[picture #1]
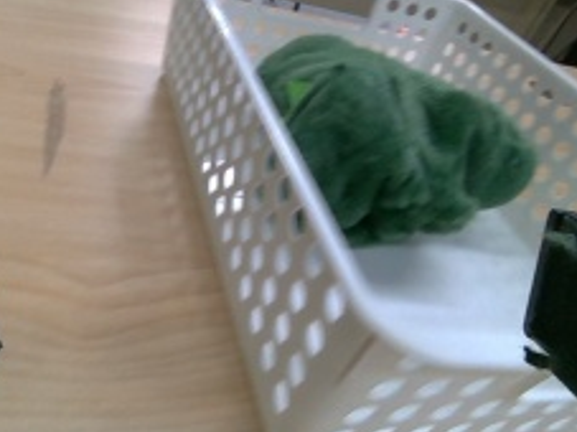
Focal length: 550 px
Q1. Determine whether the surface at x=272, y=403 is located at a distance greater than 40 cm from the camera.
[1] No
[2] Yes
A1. 1

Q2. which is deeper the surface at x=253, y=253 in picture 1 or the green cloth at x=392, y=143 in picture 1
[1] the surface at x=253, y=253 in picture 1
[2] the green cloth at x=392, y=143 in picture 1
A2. 2

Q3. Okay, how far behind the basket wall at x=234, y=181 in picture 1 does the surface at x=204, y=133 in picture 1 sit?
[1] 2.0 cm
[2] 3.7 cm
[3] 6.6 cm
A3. 2

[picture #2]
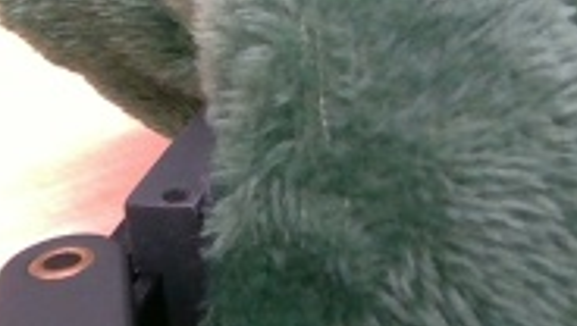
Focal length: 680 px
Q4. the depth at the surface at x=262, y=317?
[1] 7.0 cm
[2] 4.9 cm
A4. 1

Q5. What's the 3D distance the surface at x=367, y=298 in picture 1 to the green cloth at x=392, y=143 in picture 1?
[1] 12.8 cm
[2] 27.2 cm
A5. 1

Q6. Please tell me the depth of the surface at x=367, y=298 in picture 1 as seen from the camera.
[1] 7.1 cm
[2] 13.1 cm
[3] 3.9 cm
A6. 2

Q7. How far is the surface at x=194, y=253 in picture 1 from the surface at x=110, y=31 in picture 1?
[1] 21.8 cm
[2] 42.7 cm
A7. 1

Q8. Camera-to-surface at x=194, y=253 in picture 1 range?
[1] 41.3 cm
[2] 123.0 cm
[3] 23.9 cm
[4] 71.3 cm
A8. 3

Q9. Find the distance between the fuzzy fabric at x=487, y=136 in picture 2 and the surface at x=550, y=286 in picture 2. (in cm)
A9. 1.5 cm

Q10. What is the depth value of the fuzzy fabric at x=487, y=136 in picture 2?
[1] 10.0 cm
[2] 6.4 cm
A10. 2

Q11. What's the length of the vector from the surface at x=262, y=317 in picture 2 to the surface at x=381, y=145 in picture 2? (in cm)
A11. 2.1 cm

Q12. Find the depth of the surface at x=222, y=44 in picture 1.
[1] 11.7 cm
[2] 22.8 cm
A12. 2

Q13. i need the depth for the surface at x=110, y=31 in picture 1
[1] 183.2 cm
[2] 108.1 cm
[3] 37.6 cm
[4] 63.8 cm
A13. 3

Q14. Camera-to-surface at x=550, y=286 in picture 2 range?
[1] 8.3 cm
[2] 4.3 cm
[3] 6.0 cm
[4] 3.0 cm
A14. 3

